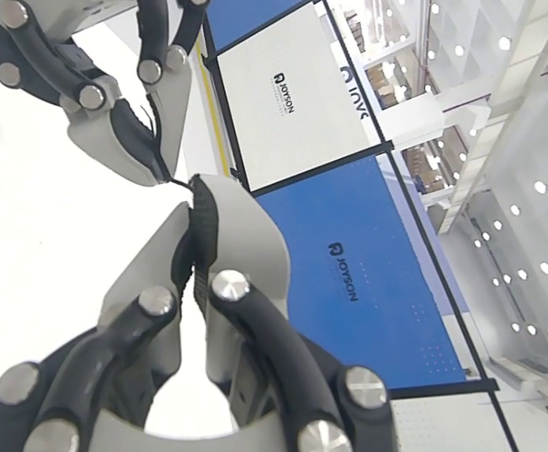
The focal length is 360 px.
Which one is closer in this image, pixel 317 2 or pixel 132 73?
pixel 132 73

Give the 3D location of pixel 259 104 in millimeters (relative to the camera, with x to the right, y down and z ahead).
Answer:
(-130, -914, 2562)

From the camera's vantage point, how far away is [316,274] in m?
2.08

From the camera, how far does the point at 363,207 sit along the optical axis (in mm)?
2128

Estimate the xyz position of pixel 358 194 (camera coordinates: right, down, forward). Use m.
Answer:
(0.471, -0.195, 2.161)

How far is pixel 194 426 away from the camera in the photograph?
41.0 cm

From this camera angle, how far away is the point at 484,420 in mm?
1619

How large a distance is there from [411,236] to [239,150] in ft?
4.04

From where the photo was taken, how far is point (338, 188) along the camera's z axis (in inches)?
87.37

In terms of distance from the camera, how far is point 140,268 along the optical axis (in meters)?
0.09

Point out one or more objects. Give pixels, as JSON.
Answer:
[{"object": "zip tie", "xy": [179, 179]}]

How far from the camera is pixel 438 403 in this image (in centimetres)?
168.6

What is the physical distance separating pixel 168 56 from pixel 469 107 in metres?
5.44

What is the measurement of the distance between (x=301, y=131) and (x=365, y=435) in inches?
96.14

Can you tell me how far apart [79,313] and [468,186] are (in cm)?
678.7

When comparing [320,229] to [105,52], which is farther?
[320,229]

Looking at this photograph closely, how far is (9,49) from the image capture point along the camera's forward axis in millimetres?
107

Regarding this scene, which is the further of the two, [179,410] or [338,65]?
[338,65]
